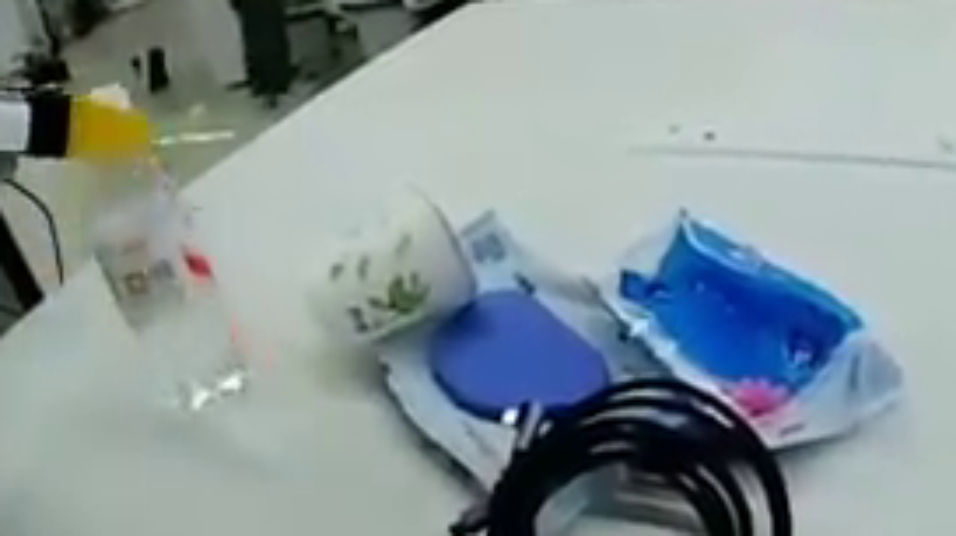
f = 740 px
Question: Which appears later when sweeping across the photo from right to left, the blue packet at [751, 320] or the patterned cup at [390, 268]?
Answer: The patterned cup.

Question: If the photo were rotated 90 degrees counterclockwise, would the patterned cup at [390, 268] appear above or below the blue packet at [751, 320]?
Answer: Below.

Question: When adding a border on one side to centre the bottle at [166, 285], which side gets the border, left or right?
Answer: Left.

